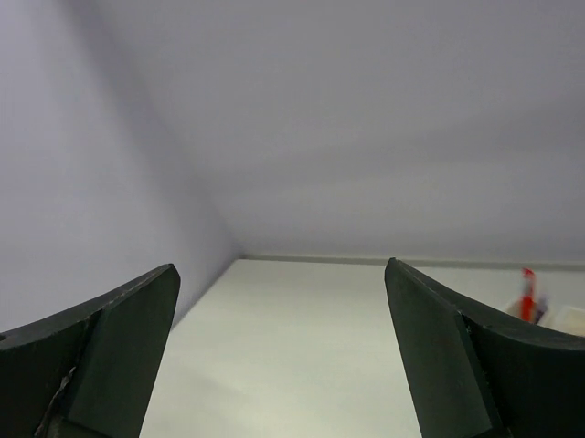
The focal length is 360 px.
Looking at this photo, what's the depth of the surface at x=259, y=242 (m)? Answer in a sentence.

Relative to the camera, the surface at x=259, y=242 sits at a depth of 1.120 m.

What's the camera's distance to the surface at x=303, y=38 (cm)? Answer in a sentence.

Measured from the camera, the surface at x=303, y=38 is 65.2 cm away.

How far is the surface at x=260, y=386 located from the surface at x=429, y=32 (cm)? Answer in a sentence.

The distance separating the surface at x=260, y=386 and the surface at x=429, y=32 is roughly 66.6 cm.

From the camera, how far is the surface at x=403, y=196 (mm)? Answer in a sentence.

Measured from the camera, the surface at x=403, y=196 is 760 mm away.

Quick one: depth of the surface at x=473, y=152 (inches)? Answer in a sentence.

Looking through the camera, the surface at x=473, y=152 is about 24.8 in away.

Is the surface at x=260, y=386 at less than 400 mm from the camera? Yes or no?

No.

